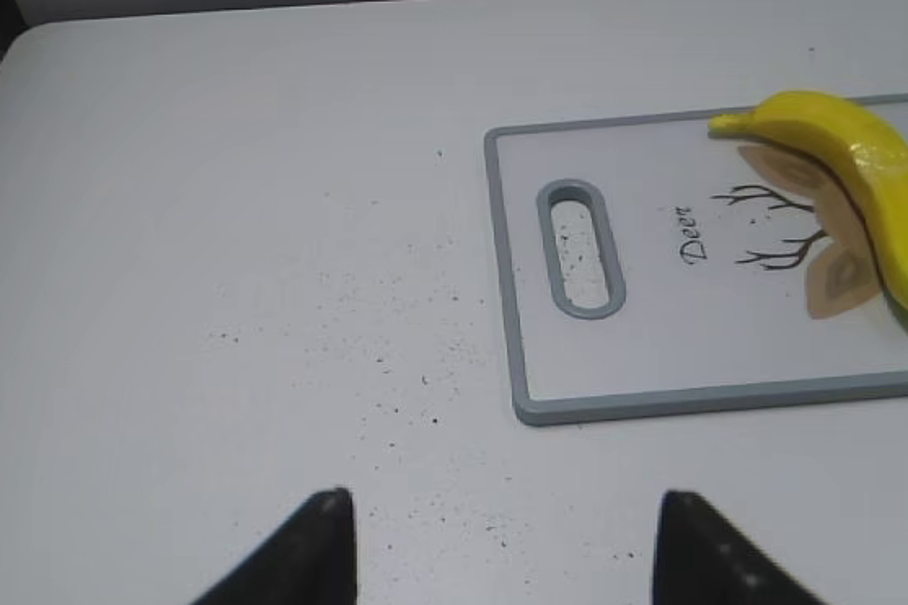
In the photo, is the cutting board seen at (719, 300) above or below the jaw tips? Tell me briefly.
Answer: The cutting board seen at (719, 300) appears above the jaw tips in the photo.
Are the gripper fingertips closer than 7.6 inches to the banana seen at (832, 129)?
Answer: No.
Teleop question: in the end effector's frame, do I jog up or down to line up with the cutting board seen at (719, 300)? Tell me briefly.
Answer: Go down.
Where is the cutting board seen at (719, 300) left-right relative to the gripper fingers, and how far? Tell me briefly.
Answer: 5 inches to the right, more or less.
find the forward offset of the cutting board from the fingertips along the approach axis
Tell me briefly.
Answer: 12 inches along the approach axis.
